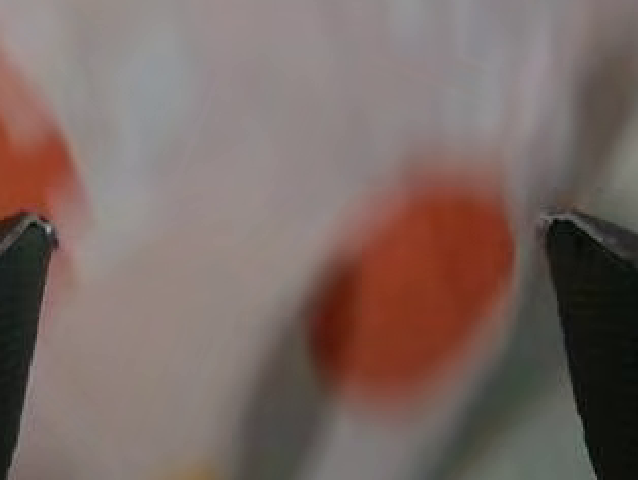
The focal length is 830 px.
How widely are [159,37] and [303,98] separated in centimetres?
2.9

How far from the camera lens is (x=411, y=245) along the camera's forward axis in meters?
0.171

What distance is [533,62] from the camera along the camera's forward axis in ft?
0.620

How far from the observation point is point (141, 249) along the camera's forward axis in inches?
5.33

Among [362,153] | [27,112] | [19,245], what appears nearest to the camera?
[19,245]

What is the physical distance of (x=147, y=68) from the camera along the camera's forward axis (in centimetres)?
13.5

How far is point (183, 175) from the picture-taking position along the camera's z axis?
0.139 m

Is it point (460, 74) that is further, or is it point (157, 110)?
point (460, 74)

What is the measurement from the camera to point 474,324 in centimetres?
19.1

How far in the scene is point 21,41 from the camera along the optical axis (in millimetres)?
126

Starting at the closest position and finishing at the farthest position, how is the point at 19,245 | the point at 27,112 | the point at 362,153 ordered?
the point at 19,245, the point at 27,112, the point at 362,153

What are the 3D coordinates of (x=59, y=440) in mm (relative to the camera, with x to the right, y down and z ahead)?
(-41, 32, 133)

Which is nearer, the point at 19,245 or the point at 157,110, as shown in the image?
the point at 19,245

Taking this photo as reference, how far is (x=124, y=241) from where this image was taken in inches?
5.27

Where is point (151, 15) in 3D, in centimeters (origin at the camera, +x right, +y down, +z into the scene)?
(-2.8, -3.8, 13.6)

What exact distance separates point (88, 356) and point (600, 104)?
143 millimetres

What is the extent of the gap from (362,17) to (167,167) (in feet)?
0.166

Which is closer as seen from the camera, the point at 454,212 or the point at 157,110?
the point at 157,110

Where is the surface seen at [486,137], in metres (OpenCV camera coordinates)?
(0.036, -0.022, 0.182)

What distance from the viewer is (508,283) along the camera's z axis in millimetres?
196

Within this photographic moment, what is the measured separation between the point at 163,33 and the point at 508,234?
0.094 metres

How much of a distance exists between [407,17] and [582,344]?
0.082m

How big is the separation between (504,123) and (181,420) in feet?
0.311
